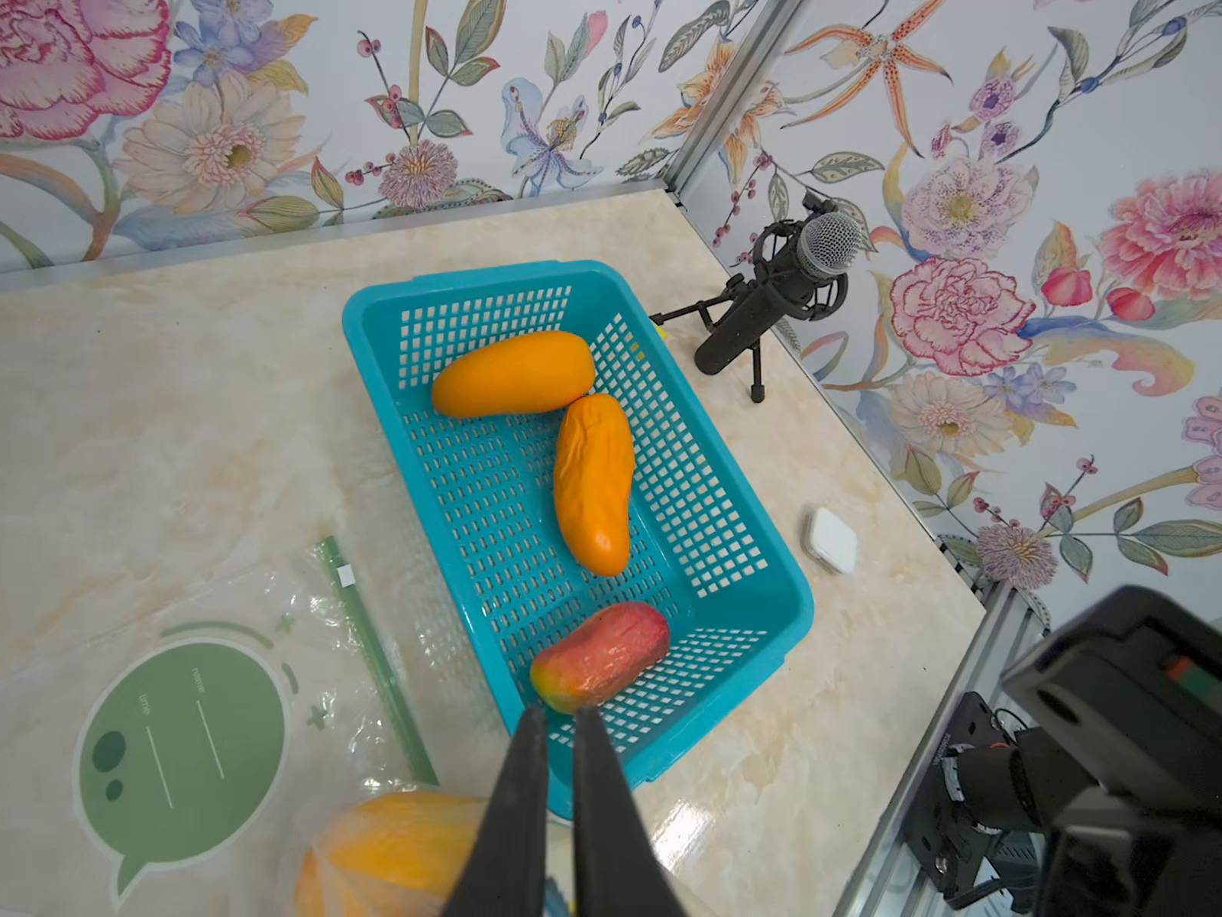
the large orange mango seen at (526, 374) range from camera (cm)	43.0
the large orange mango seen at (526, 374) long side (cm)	14.4
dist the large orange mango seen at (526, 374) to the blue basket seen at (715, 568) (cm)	23.0
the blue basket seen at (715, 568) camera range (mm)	456
